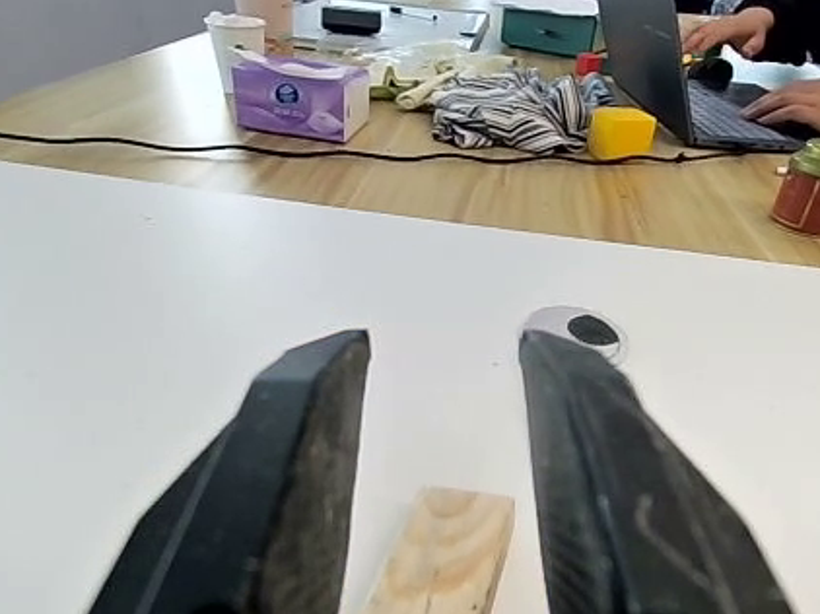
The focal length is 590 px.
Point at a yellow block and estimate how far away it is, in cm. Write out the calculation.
Location: (620, 133)
Opposite edges: (589, 134), (653, 134)
Size in pixels = 653 - 589 = 64 px
Actual size: about 6.3 cm
Distance from the camera = focal length * actual size / size in pixels = 590 * 6.3 / 64 = 58.1 cm
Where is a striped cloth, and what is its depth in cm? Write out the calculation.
Location: (517, 109)
Opposite edges: (433, 103), (590, 116)
Size in pixels = sqrt((590 - 433)^2 + (116 - 103)^2) = 158 px
Actual size: about 16.8 cm
Distance from the camera = focal length * actual size / size in pixels = 590 * 16.8 / 158 = 62.7 cm
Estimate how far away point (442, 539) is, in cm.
19.4
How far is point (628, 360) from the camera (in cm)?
30.5
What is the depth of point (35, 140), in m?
0.520
